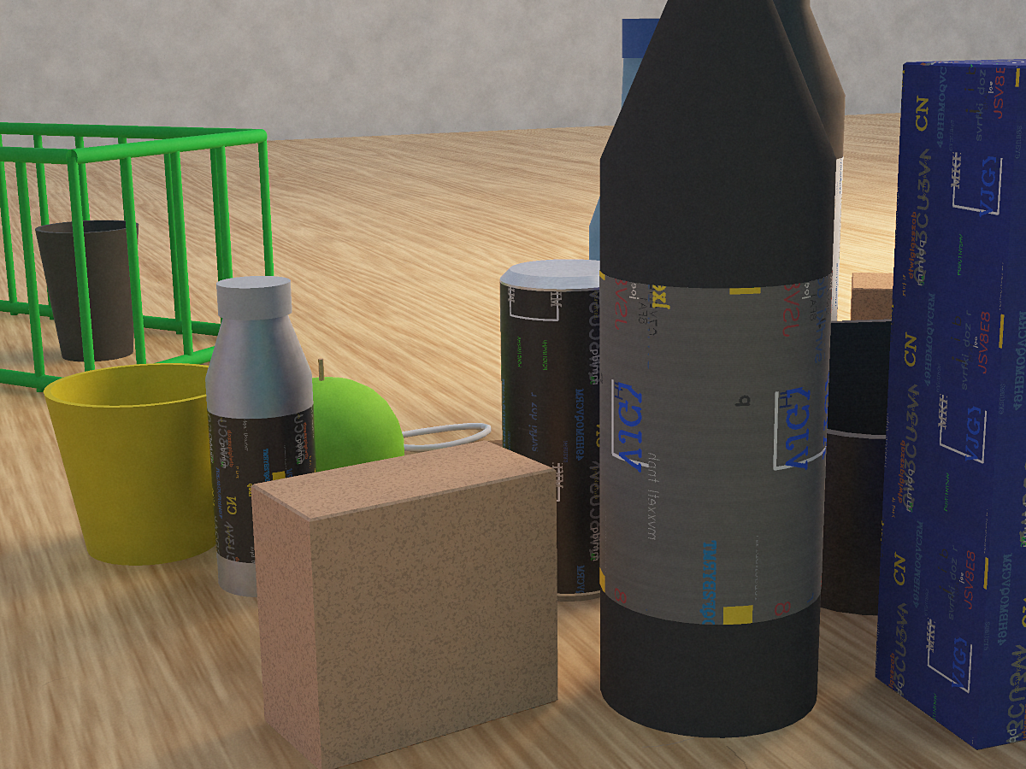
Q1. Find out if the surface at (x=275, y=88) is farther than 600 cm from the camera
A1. no

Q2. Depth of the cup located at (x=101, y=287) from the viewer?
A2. approx. 104.5 cm

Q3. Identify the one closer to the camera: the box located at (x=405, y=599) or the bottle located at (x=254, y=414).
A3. the box

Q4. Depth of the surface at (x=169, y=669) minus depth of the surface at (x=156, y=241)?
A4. approx. -111.1 cm

